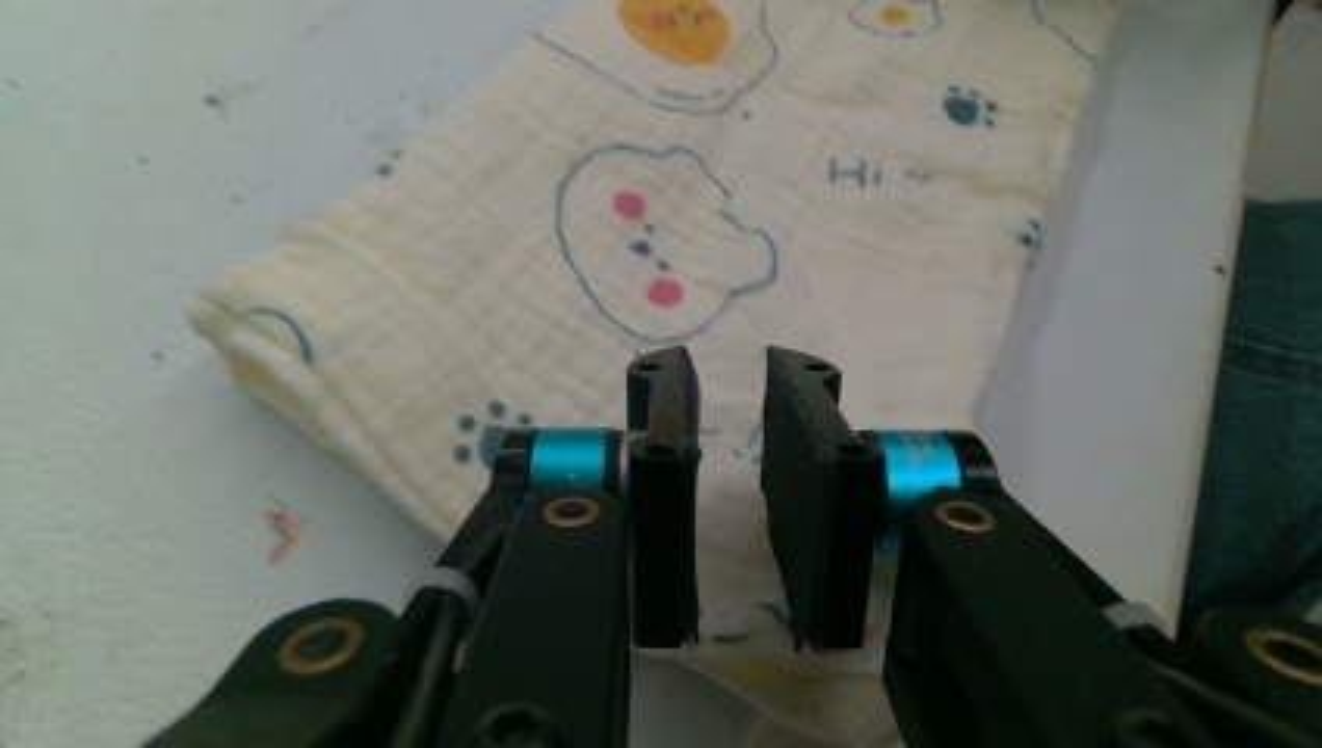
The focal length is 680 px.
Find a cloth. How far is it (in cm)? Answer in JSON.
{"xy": [731, 179], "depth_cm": 17.5}
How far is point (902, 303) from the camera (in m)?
0.161
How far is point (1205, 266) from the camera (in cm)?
17.4
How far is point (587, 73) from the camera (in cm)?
18.3
